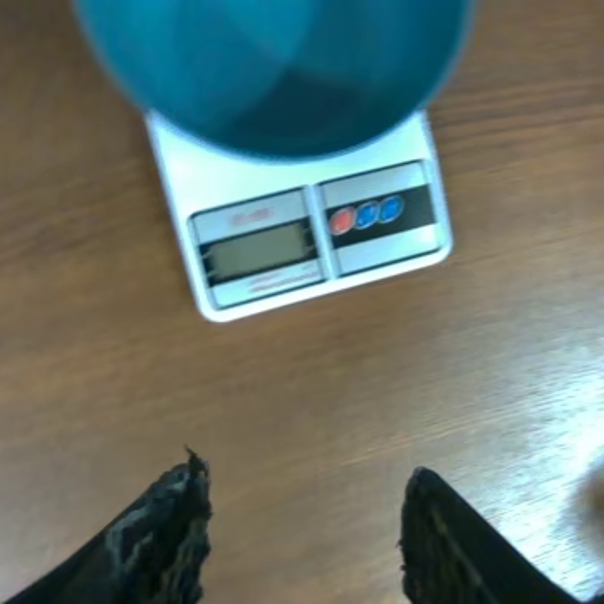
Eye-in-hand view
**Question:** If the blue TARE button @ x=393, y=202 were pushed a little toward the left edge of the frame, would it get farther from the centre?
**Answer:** No.

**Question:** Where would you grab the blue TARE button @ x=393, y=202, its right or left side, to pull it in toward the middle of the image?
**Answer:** Left.

